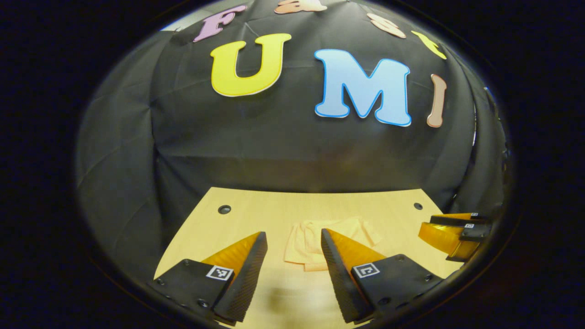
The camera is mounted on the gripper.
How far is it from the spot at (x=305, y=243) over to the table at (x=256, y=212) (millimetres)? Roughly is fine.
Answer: 239 millimetres
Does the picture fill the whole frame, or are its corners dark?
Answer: The corners are dark, because the fisheye view only fills a rounded area in the middle.
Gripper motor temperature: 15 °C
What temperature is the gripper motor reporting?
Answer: 15 °C
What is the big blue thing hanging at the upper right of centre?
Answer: A letter M
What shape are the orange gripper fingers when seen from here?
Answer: They look like wedges that taper to a point.
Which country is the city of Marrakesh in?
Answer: Marrakesh is in Morocco.
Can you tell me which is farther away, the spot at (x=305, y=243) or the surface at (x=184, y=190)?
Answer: the surface at (x=184, y=190)
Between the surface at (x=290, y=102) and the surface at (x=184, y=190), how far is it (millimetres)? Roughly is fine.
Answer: 838 millimetres
